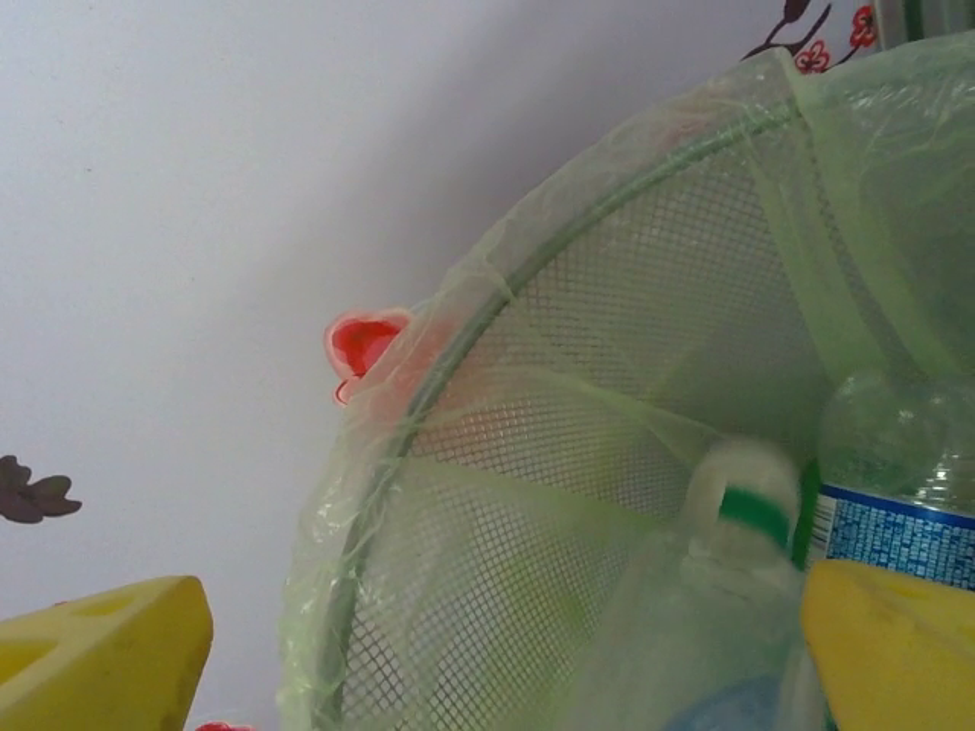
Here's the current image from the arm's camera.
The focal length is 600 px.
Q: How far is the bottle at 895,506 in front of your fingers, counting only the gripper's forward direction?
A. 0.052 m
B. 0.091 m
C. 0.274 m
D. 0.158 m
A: B
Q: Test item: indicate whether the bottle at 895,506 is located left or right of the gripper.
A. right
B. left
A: A
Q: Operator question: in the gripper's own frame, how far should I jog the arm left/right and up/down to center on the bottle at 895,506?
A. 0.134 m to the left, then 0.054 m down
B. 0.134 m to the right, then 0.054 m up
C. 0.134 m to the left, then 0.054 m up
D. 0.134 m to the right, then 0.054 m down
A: D
